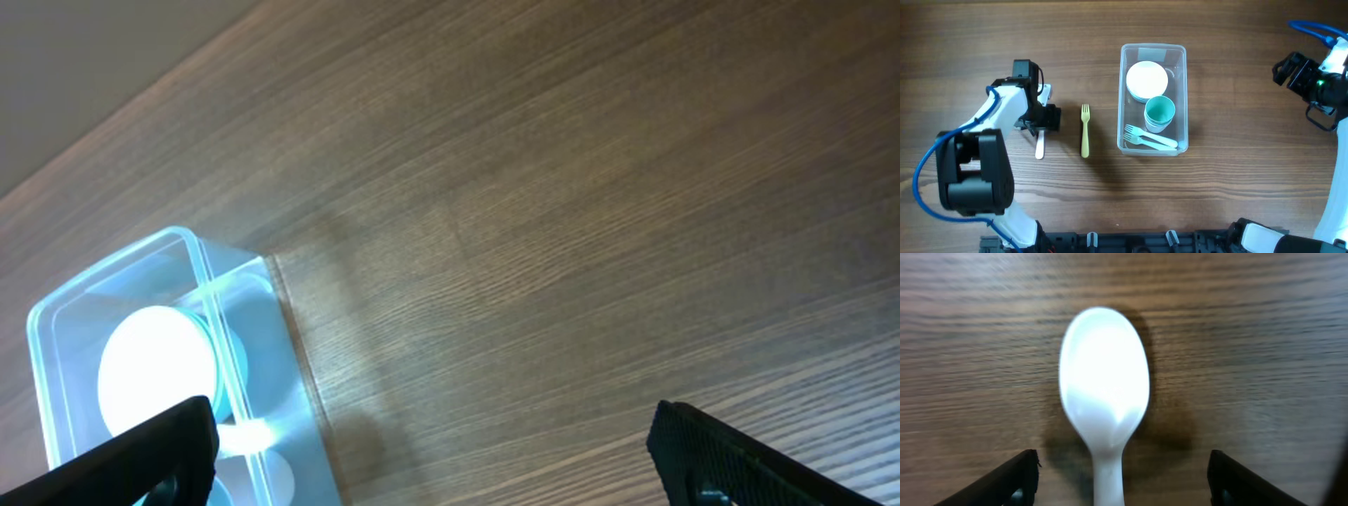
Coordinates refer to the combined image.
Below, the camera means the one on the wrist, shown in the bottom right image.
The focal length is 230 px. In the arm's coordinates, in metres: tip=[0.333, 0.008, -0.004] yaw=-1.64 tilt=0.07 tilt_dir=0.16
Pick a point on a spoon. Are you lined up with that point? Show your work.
Spoon: at (1104, 379)
Going straight down, the gripper lands at: (1121, 460)
Gap right in the picture: about -0.007 m
Gap up in the picture: about 0.037 m
Picture right, in the arm's axes = (cos(yaw), sin(yaw)) = (cos(-1.64), sin(-1.64)) = (-0.069, -0.998)
Picture up, in the arm's axes = (-sin(yaw), cos(yaw)) = (0.998, -0.069)
Move = gap right * picture right + gap up * picture up = -0.007 * (-0.069, -0.998) + 0.037 * (0.998, -0.069) = (0.037, 0.004) m
New position = tip + move = (0.333, 0.008) + (0.037, 0.004) = (0.370, 0.012) m
Distance to move = sqrt(0.037^2 + 0.004^2) = 0.037 m
Lined up (within 0.02 m)? 0.037 >= 0.02, so no
